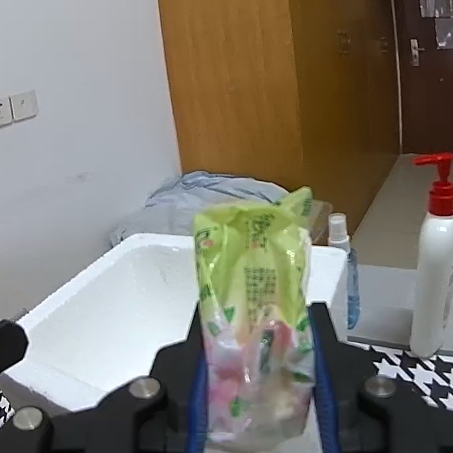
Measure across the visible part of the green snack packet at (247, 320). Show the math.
Physical span ≈ 2.7 cm
Edges: (201, 321), (307, 320)
Span in the image = √((307 - 201)² + (321 - 320)²) = 106 px
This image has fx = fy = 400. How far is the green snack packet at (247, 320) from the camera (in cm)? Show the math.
Distance = focal length · physical span / span in the image = 400 · 2.7 / 106 = 10.2 cm
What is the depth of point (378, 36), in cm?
263.1
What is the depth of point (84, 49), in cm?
119.3
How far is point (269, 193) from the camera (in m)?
1.468
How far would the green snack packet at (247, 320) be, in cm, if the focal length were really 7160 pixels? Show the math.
Distance = focal length · physical span / span in the image = 7160 · 2.7 / 106 = 182.4 cm
